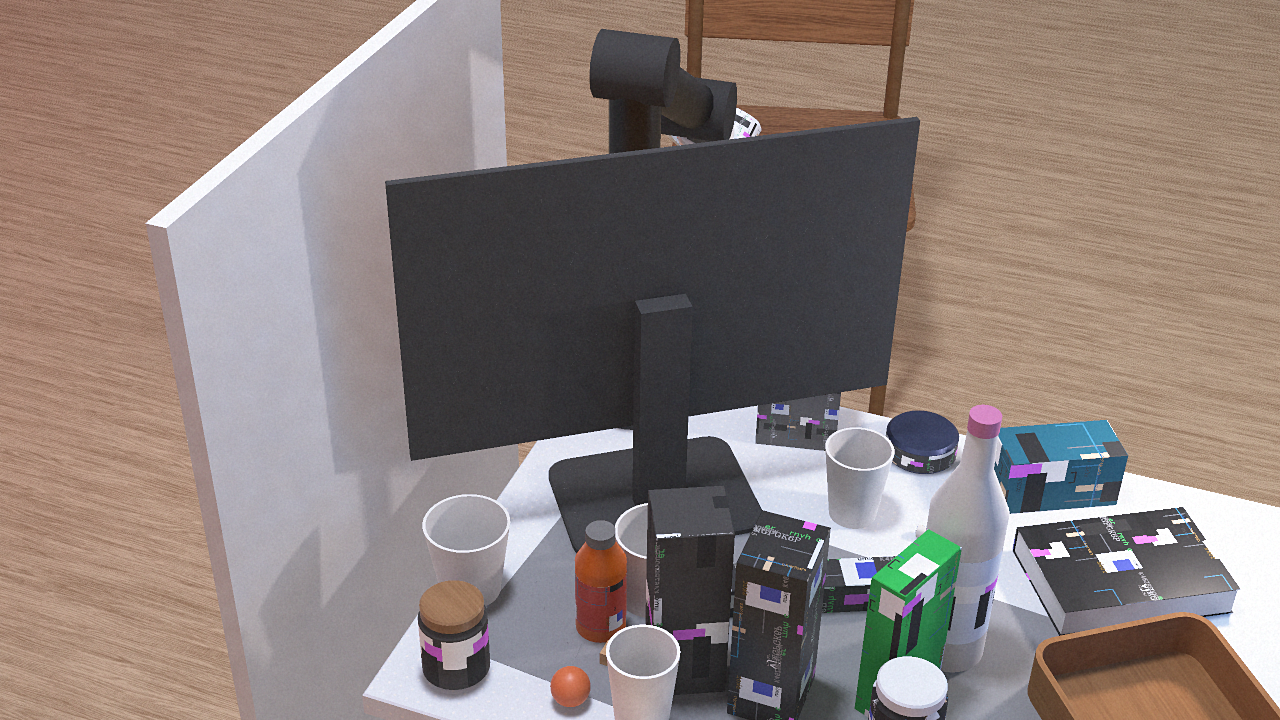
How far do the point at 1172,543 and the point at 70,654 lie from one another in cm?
171.6

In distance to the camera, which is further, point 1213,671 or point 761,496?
point 761,496

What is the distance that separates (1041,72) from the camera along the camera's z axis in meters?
4.339

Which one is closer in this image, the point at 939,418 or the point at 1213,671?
the point at 1213,671

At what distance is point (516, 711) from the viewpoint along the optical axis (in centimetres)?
160.2

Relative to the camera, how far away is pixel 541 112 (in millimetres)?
4116

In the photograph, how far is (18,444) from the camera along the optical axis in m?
3.013

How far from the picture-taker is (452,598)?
5.231ft

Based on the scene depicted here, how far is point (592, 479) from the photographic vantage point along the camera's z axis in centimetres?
187.5

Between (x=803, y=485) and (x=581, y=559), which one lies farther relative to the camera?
(x=803, y=485)

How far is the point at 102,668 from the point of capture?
2.563 metres

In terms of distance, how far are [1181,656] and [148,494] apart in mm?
1891

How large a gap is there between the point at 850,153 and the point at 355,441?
613 millimetres

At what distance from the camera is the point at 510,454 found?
2241mm

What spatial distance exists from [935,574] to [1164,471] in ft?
5.337

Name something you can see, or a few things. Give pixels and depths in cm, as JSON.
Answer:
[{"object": "bottle", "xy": [600, 584], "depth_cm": 163.0}, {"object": "can", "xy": [923, 441], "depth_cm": 190.0}]

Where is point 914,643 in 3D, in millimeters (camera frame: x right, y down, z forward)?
(261, 270, 1550)

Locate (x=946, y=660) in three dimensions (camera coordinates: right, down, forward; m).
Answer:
(0.309, 0.303, 1.642)
